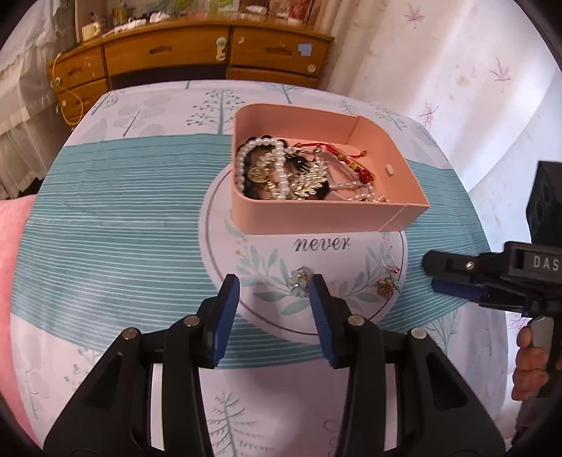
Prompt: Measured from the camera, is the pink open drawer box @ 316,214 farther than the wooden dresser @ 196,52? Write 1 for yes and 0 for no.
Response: 0

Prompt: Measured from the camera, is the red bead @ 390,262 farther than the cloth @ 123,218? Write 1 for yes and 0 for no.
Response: 1

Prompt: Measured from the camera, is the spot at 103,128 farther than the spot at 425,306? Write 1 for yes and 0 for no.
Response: 1

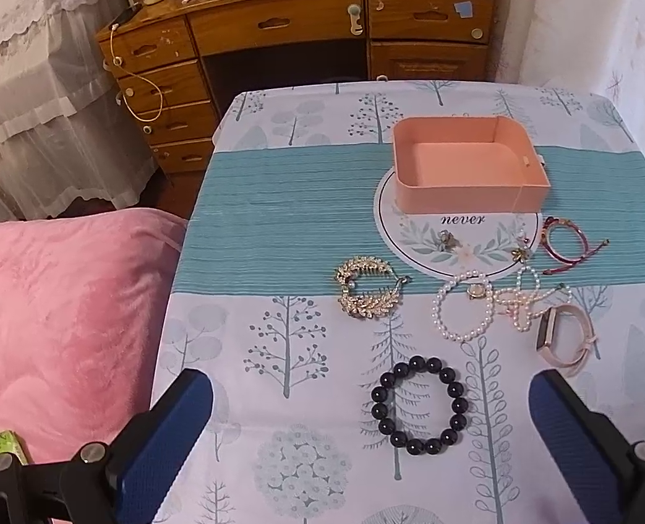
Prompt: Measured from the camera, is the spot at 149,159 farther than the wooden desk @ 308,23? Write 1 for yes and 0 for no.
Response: 1

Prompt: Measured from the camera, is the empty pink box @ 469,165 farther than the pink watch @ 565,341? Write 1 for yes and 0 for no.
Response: 1

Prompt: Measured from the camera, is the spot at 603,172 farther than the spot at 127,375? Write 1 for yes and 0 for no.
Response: 0

